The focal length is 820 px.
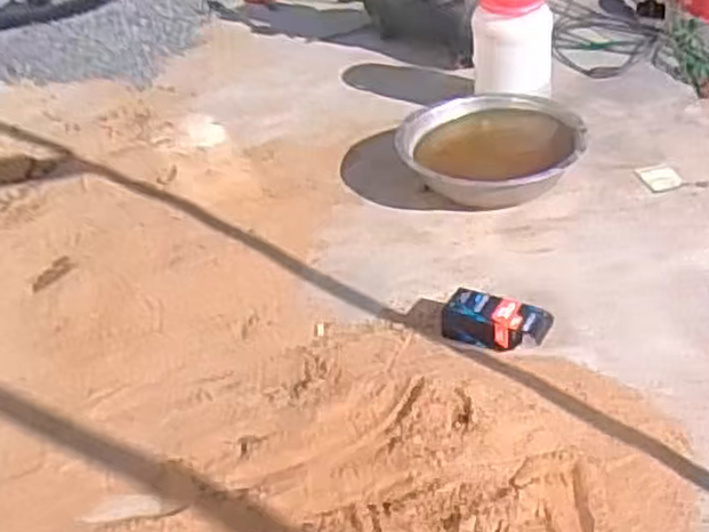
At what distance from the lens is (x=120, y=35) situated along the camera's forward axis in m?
2.468

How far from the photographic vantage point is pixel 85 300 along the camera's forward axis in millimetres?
1515

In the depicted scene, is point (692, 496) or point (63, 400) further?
point (63, 400)

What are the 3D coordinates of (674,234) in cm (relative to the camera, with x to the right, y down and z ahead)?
(59.6, -6.3, 147.2)

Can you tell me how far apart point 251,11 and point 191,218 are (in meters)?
1.068

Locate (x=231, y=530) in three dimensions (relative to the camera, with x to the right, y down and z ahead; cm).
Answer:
(-15.6, 34.0, 105.9)

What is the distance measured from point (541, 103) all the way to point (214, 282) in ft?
2.564

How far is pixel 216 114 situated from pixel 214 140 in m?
0.121

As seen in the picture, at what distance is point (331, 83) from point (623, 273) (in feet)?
3.225

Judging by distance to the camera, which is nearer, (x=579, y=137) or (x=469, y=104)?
(x=579, y=137)

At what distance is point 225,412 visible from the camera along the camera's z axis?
1232 mm

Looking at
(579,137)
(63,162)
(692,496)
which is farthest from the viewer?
(63,162)

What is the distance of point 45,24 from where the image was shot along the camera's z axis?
8.343 ft

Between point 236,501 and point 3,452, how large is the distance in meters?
0.385

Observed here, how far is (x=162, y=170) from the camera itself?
183.4 cm

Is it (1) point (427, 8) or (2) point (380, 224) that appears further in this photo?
(1) point (427, 8)

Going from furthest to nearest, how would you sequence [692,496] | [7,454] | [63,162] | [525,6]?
1. [63,162]
2. [525,6]
3. [7,454]
4. [692,496]

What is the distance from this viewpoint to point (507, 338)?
1250mm

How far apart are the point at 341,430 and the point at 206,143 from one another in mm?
968

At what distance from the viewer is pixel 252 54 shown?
2.294 metres

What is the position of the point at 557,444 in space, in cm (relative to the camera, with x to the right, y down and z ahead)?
(28.1, 24.7, 109.1)

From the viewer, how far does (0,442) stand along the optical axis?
50.36 inches

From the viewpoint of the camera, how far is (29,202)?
1798mm
